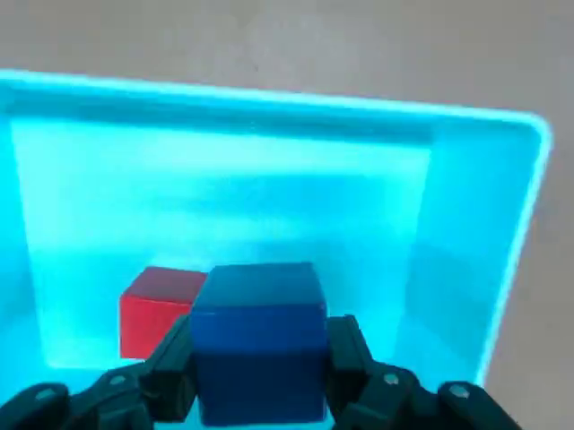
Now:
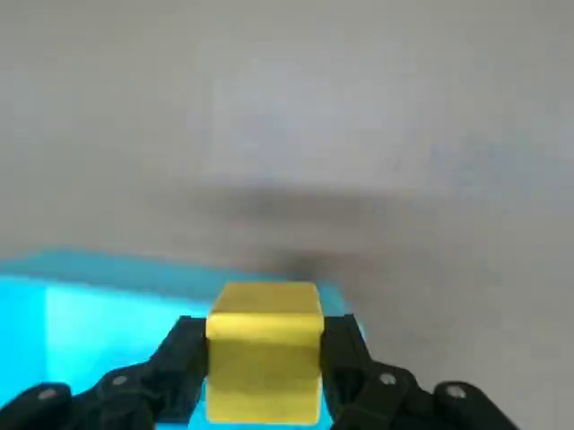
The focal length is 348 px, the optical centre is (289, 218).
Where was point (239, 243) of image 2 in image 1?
[299, 84]
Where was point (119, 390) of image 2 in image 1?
on the gripper
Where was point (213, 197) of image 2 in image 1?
[259, 13]
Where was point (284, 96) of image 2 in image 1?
out of view
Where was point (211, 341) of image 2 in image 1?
moved
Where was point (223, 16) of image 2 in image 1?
out of view
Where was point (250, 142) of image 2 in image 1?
out of view
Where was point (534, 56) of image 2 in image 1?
out of view
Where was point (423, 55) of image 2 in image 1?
out of view
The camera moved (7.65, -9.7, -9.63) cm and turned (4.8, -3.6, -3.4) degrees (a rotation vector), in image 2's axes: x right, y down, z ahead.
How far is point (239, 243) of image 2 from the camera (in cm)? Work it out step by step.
Match in image 1: (299, 84)
Lens distortion: small
Without the rotation = (299, 84) rotated by (-4.8, 3.6, 3.4) degrees = (327, 117)
Shift in y = 117 - 243 = -126 px
Pixels from centre = 117 - 218 = -101 px
Depth = (focal length × move down - pixels from centre × move ahead) / shift = (348 × (-9.7) - (-101) × (-9.63)) / (-126) = (-3375.6 - 972.63) / (-126) = -4348.23 / (-126) = 34.5 cm
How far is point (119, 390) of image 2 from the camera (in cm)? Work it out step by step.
Match in image 1: it moves with the camera, so can't triangulate
Depth ≈ 9.3 cm
